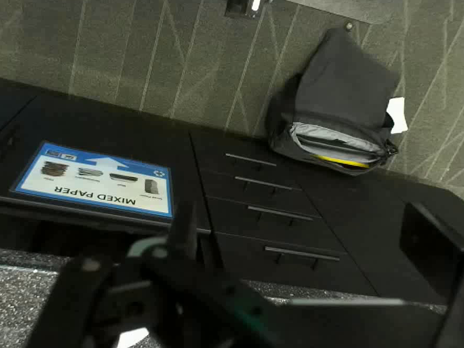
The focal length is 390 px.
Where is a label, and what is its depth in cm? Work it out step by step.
Pixel: (86, 177)
Edges: (29, 166), (170, 193)
Size in the image = sqrt((170 - 29)^2 + (193 - 166)^2) = 144 px
Physical size ≈ 28.0 cm
Distance from the camera = focal length * physical size / size in the image = 390 * 28.0 / 144 = 75.8 cm
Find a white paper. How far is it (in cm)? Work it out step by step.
Pixel: (395, 108)
Edges: (394, 97), (399, 132)
Size in the image = sqrt((399 - 394)^2 + (132 - 97)^2) = 35 px
Physical size ≈ 12.9 cm
Distance from the camera = focal length * physical size / size in the image = 390 * 12.9 / 35 = 143.7 cm
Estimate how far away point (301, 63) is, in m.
1.326
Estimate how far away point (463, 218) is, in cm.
130.8
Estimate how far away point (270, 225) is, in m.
0.826
